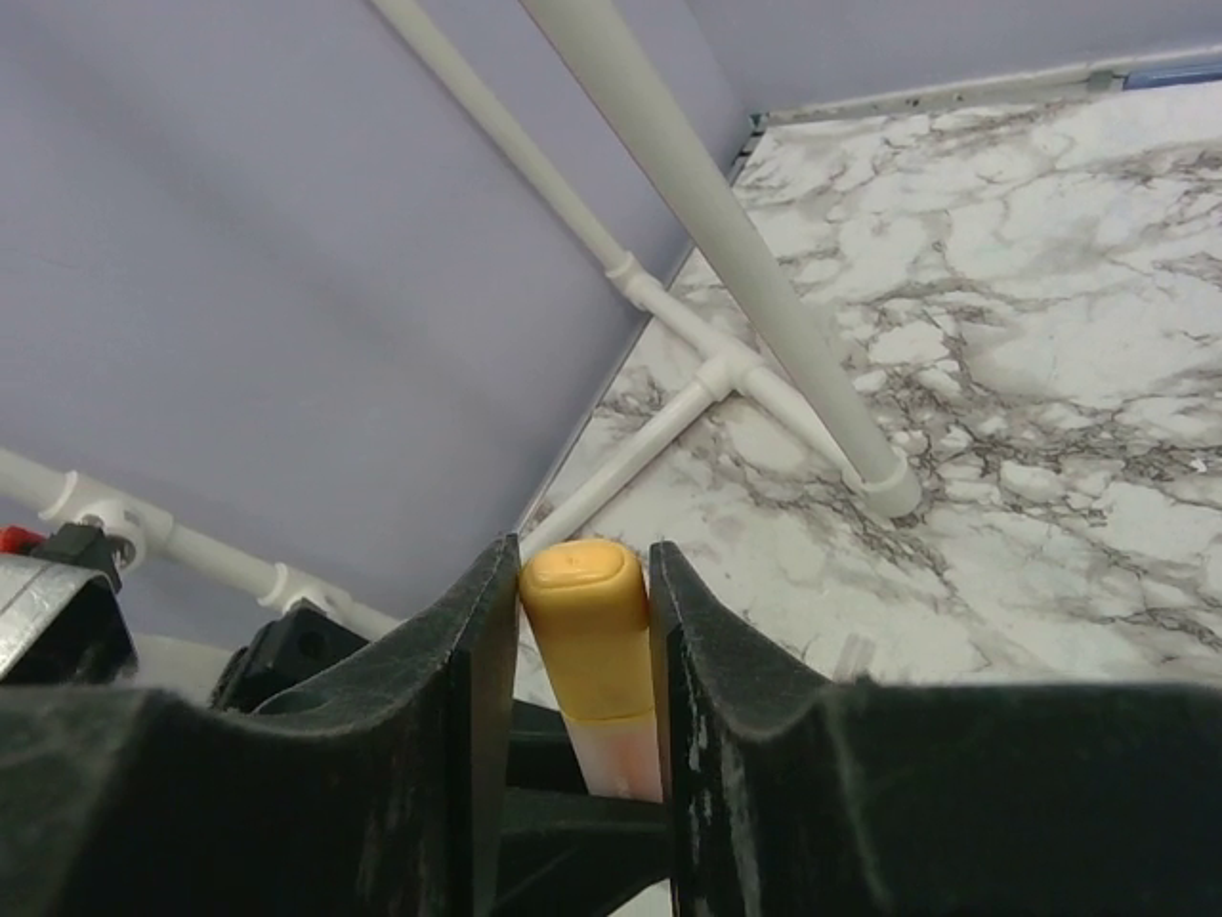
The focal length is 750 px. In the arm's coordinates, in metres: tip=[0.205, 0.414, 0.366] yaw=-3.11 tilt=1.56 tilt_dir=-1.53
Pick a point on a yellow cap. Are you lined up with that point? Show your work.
Yellow cap: pixel (583, 587)
Where the gripper would land if lowered vertically: (587, 562)
Offset right in the picture ≈ 0.005 m
Offset up in the picture ≈ -0.011 m
Picture right, in the arm's axes = (cos(yaw), sin(yaw)) = (cos(-3.11), sin(-3.11)) = (-1.000, -0.032)
Picture up, in the arm's axes = (-sin(yaw), cos(yaw)) = (0.032, -1.000)
Move = offset right × picture right + offset up × picture up = 0.005 × (-1.000, -0.032) + (-0.011) × (0.032, -1.000) = (-0.005, 0.011) m
Goal = tip + move = (0.205, 0.414) + (-0.005, 0.011) = (0.200, 0.425) m
Length of the move = √((-0.005)² + 0.011²) = 0.012 m
Lined up (within 0.02 m)? 0.012 < 0.02, so yes
